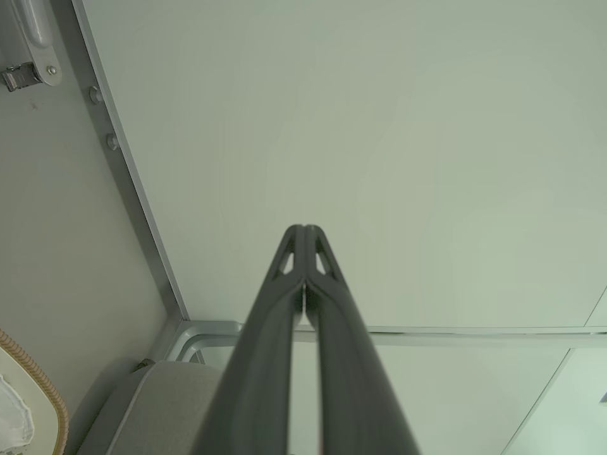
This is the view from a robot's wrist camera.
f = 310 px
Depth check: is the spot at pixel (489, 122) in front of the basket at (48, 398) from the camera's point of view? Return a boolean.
false

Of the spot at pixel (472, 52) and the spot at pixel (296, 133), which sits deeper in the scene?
the spot at pixel (296, 133)

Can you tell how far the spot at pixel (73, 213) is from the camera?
roughly 55.3 centimetres

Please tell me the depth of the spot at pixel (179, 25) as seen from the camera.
roughly 47.6 centimetres

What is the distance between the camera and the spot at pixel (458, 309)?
roughly 77.8 centimetres

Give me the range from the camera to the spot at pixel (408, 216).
roughly 63.8 centimetres

